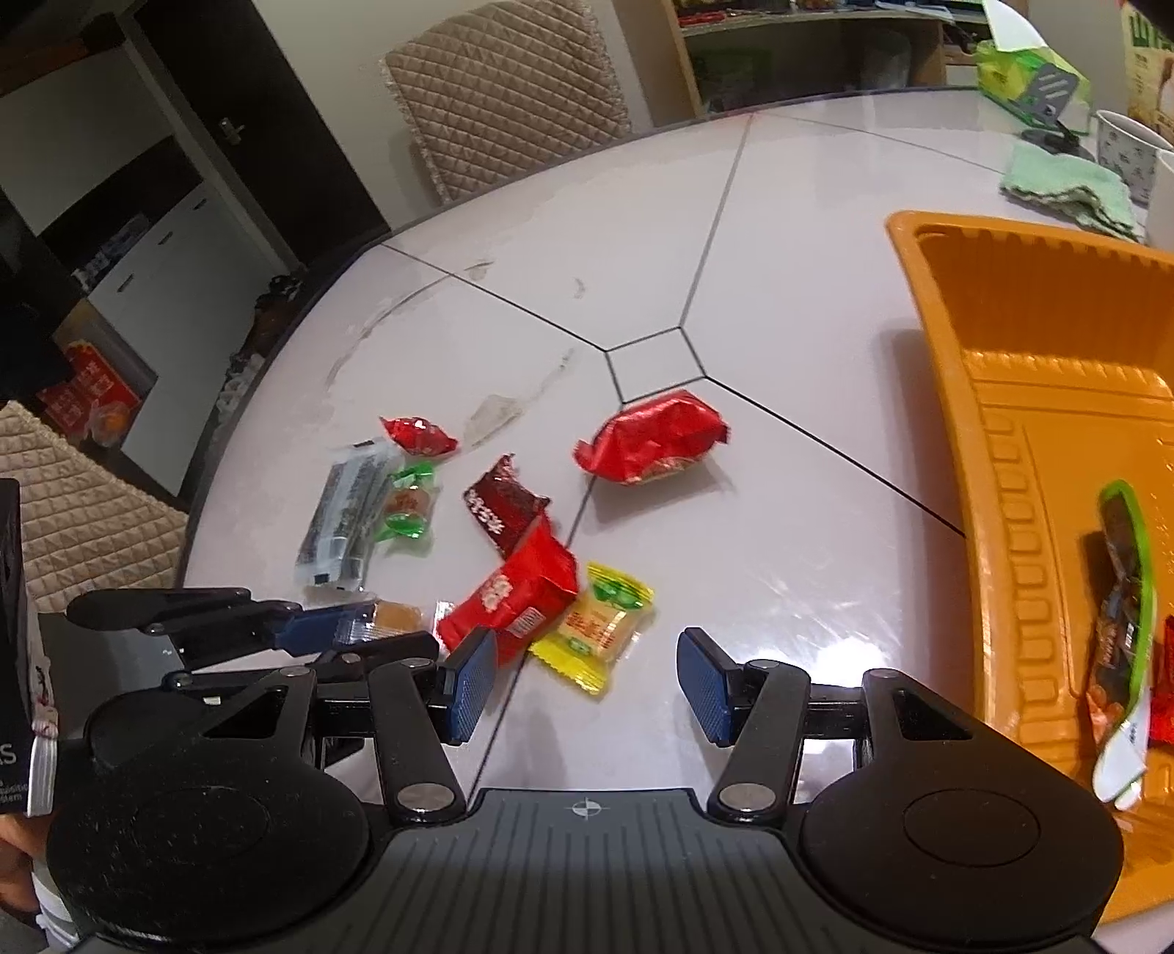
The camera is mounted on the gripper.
From where the camera stands, is the small red wrapper at (662, 435) or the small red packet at (417, 435) closer?
the small red wrapper
What is the length of the small red wrapper at (662, 435) at its widest or tallest, whichever is longer in inches? A rough figure will do.
about 2 in
Does the small red wrapper at (662, 435) measure wider than 0.8 in across?
yes
